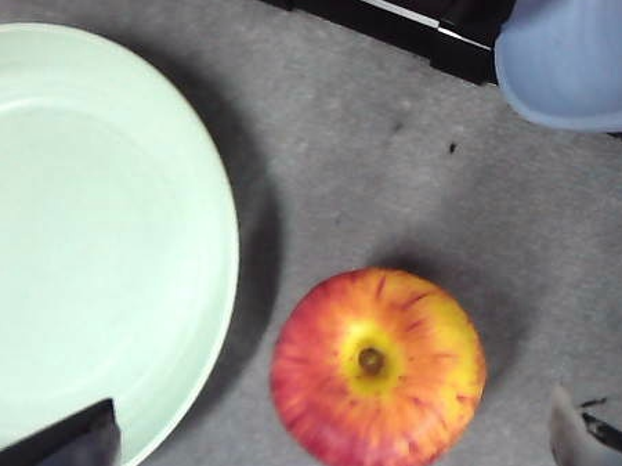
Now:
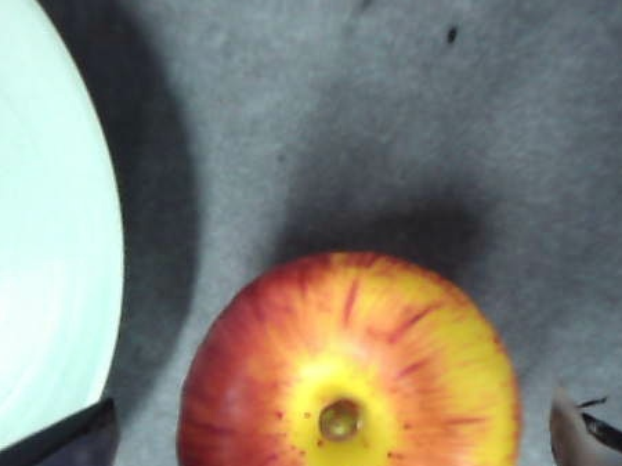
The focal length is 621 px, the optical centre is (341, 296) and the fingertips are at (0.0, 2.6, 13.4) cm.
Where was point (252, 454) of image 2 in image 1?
[318, 375]
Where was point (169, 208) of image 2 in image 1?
[262, 252]
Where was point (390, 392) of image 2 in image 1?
[401, 339]
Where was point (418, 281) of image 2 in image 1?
[421, 280]
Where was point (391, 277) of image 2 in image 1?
[406, 276]
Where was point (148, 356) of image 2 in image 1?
[239, 352]
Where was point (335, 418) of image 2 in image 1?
[369, 353]
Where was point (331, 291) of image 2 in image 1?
[369, 281]
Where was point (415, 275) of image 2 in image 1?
[419, 277]
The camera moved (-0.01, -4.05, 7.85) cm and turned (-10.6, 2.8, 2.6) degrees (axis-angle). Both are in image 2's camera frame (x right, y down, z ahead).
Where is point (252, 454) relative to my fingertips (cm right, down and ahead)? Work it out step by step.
Match in image 1: (318, 375)
Lens distortion: small
With the camera's turn undone = (318, 375) rotated by (10.6, -2.8, -2.6) degrees = (289, 261)
Shift in y = 261 - 454 = -193 px
Pixels from centre = 261 - 296 = -35 px
Depth = (focal length × move down - pixels from centre × move ahead) / shift = (621 × (-4.05) - (-35) × 7.85) / (-193) = (-2515.05 - (-274.75)) / (-193) = -2240.3 / (-193) = 11.6 cm
Right of the camera = (x - centre x) × depth / focal length = (252 - 341) × 11.6 / 621 = -1.7 cm
Down from the camera = (y - centre y) × depth / focal length = (454 - 296) × 11.6 / 621 = 3.0 cm
Offset = (right, down, depth) - fingertips = (-1.7, 3.0, 11.6) - (0.0, 2.6, 13.4) = (-1.7, 0.4, -1.8) cm
Between the fingers? yes
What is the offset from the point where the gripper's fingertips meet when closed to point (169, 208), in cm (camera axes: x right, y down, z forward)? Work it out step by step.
Match in image 1: (262, 252)
Lens distortion: small
With the camera's turn undone = (262, 252) rotated by (10.6, -2.8, -2.6) degrees = (223, 137)
Shift in y = 137 - 208 = -71 px
Pixels from centre = 137 - 296 = -159 px
Depth = (focal length × move down - pixels from centre × move ahead) / shift = (621 × (-4.05) - (-159) × 7.85) / (-71) = (-2515.05 - (-1248.15)) / (-71) = -1266.9 / (-71) = 17.8 cm
Right of the camera = (x - centre x) × depth / focal length = (169 - 341) × 17.8 / 621 = -4.9 cm
Down from the camera = (y - centre y) × depth / focal length = (208 - 296) × 17.8 / 621 = -2.5 cm
Offset = (right, down, depth) - fingertips = (-4.9, -2.5, 17.8) - (0.0, 2.6, 13.4) = (-4.9, -5.1, 4.4) cm
Between the fingers? no
